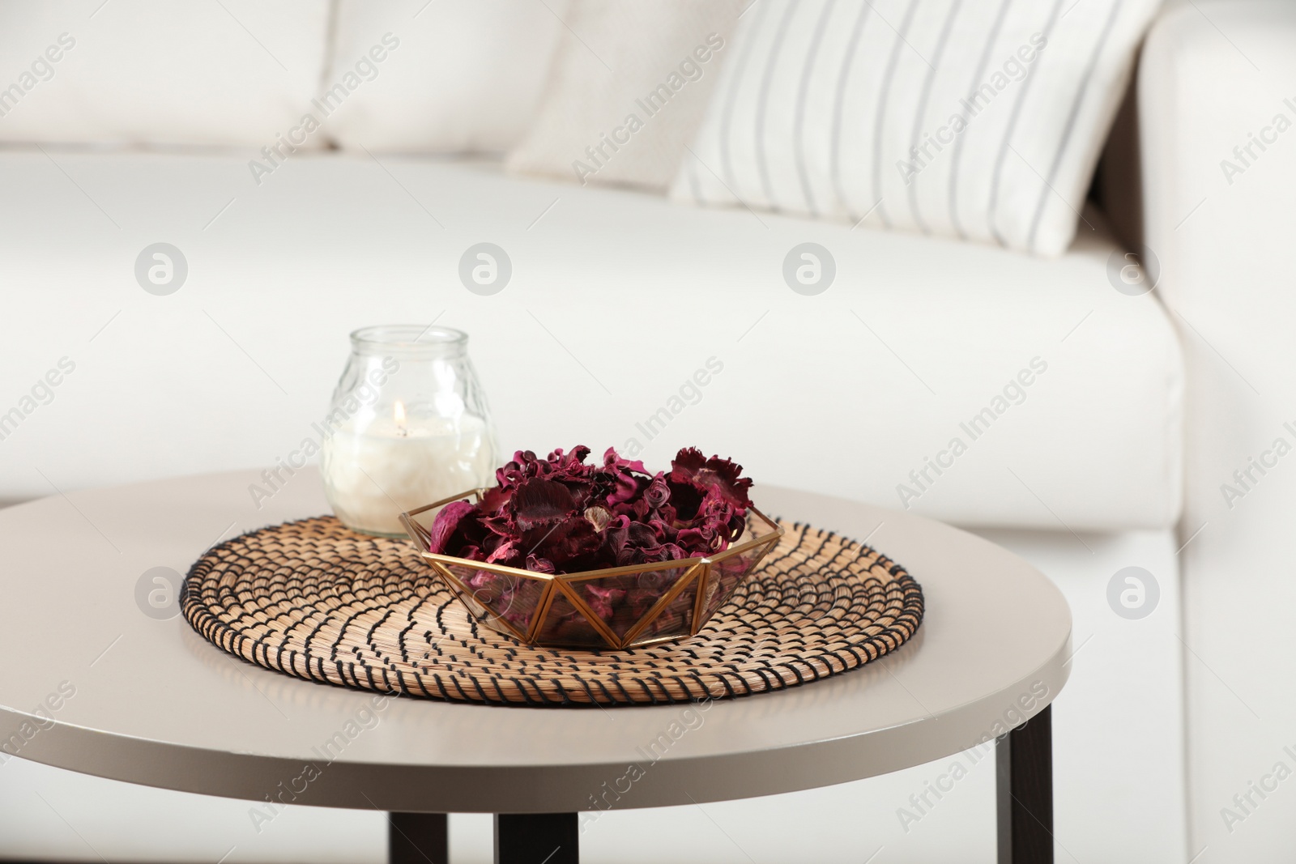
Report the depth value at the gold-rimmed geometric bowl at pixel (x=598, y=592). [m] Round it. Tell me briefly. Roughly 0.96 metres from the viewpoint.
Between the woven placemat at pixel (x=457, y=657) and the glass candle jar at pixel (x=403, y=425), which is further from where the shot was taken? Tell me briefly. It would be the glass candle jar.
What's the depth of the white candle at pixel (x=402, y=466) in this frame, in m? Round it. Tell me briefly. Around 1.15 metres.
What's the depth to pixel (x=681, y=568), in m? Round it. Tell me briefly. Roughly 0.95 metres.
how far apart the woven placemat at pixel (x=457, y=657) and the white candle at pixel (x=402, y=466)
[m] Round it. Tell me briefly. Around 0.20 metres, point to point.
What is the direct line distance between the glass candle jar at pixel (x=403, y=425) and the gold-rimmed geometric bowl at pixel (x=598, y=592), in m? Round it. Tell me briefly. approx 0.25 metres
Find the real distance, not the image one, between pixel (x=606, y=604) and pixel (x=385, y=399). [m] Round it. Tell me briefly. Approximately 0.25 metres.
